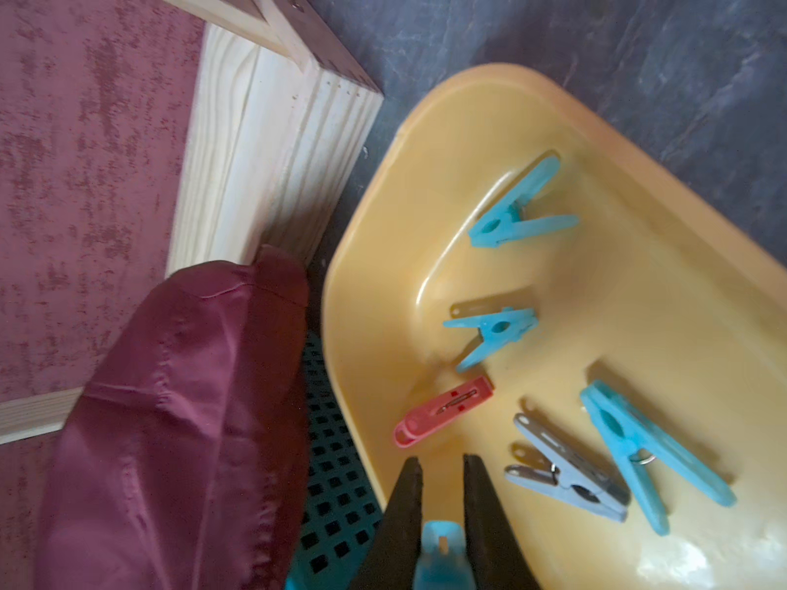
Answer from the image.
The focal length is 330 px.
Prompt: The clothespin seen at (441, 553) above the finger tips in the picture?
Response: No

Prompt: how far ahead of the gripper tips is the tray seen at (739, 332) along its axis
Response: 0.036 m

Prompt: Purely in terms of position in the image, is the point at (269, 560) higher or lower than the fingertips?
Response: Lower

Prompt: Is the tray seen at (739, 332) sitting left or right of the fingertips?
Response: Right

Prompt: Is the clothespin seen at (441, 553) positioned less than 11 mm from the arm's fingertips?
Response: No

